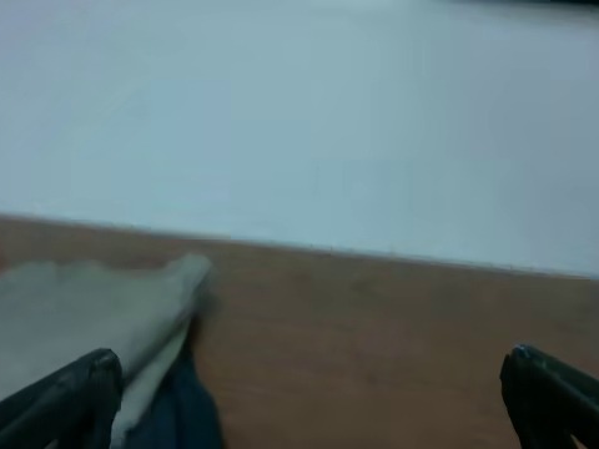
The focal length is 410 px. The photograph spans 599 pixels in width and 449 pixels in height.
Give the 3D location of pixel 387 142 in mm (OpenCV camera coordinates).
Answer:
(124, -115, 565)

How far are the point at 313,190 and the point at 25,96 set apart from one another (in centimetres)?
43.5

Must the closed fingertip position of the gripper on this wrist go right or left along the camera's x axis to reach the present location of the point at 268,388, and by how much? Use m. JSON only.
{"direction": "left", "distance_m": 0.030}

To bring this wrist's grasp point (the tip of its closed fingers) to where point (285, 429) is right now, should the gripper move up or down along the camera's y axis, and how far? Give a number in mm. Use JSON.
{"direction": "down", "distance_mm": 132}

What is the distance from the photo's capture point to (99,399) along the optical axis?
3.42 inches

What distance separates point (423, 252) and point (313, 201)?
18.8 cm

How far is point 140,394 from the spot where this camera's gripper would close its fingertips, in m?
0.24

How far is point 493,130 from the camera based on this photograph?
545mm

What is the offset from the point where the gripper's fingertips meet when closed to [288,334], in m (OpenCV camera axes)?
(-0.014, 0.086, 0.347)

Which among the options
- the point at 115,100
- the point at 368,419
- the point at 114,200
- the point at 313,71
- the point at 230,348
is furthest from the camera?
the point at 114,200

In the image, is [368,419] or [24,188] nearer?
[368,419]

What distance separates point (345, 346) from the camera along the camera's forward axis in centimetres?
43.1

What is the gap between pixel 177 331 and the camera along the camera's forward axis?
0.36 metres

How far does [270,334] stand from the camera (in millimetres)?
439

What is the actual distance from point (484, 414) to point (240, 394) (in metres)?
0.22

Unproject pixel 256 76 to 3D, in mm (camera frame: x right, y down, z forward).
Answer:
(-58, -200, 550)

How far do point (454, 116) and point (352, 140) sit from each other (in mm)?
142

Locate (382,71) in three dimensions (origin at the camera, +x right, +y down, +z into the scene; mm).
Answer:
(110, -202, 532)

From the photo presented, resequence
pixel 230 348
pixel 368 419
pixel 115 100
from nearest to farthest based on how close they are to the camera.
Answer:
pixel 368 419 < pixel 230 348 < pixel 115 100

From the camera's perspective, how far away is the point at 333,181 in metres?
0.59

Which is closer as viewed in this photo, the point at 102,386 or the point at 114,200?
the point at 102,386

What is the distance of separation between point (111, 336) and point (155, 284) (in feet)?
0.30

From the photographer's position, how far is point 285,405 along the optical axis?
0.35 m

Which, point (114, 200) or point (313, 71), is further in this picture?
point (114, 200)

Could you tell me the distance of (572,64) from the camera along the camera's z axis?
50.7 centimetres

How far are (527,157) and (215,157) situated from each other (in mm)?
444

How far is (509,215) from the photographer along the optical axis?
588mm
